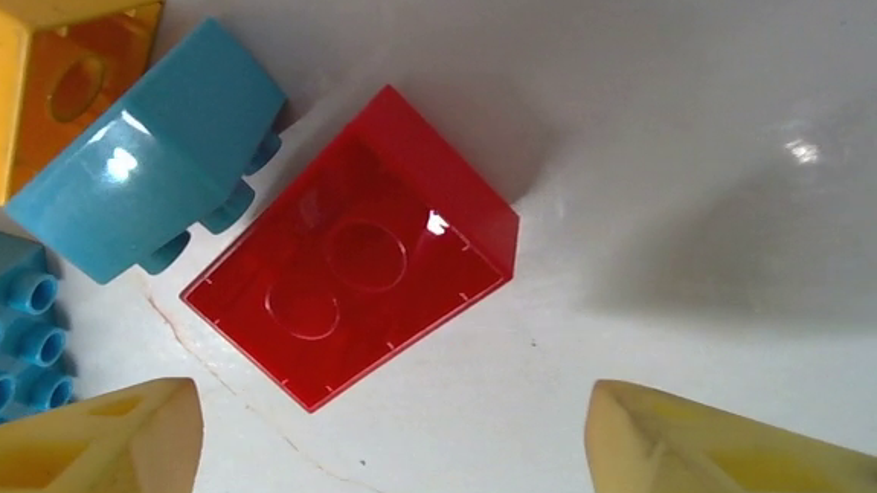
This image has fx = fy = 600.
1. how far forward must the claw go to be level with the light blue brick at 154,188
Approx. 0.5 centimetres.
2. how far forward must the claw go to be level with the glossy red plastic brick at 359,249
Approx. 1.2 centimetres.
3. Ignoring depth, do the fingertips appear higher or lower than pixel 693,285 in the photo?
In the photo, the fingertips appear lower than pixel 693,285.
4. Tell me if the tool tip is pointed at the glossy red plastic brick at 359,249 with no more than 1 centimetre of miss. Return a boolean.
False
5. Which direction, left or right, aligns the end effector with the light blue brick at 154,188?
Pretty sure it's left.
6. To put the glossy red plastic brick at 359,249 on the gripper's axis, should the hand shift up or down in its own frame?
You'd move up.
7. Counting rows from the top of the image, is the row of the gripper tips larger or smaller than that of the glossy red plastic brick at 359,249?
The row number is larger for the gripper tips.
